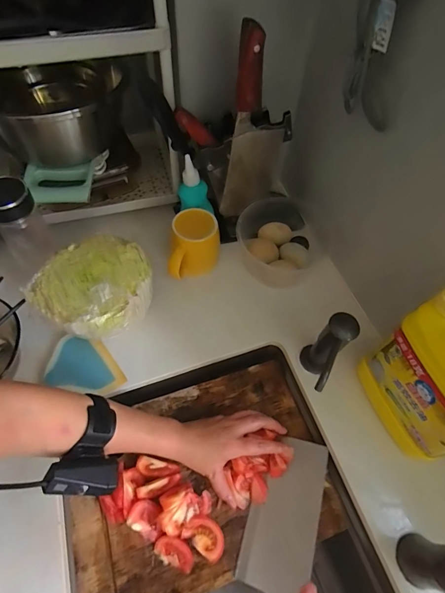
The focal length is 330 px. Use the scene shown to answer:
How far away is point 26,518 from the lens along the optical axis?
39.5 cm

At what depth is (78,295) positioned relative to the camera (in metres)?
0.429

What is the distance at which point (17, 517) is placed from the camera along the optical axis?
15.51 inches

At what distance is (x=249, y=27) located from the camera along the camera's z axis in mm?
381

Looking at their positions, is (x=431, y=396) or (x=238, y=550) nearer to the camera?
(x=431, y=396)

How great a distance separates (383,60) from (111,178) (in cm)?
43.2

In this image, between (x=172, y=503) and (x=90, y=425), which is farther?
(x=172, y=503)

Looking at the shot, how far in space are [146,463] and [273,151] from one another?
0.499 meters

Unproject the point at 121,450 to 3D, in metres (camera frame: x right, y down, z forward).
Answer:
(-0.124, 0.188, 0.409)

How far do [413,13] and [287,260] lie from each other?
0.336m

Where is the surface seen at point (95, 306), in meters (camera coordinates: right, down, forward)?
(-0.158, 0.013, 0.416)

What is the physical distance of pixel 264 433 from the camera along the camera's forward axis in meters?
0.471

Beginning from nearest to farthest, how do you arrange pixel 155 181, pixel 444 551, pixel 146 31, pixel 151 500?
pixel 444 551
pixel 146 31
pixel 151 500
pixel 155 181

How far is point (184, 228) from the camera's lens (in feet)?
1.751

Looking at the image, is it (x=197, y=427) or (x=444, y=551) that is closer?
(x=444, y=551)

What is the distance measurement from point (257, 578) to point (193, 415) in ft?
0.693

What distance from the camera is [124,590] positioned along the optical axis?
40.2 centimetres

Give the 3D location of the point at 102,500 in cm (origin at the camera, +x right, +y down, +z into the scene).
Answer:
(-15.7, 26.7, 43.6)

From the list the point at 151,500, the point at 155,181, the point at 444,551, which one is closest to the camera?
the point at 444,551

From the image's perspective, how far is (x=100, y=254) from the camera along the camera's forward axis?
0.457 meters

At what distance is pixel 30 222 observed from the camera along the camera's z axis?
57.7 centimetres

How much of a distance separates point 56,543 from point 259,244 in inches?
19.78

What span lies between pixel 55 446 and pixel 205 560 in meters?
0.246
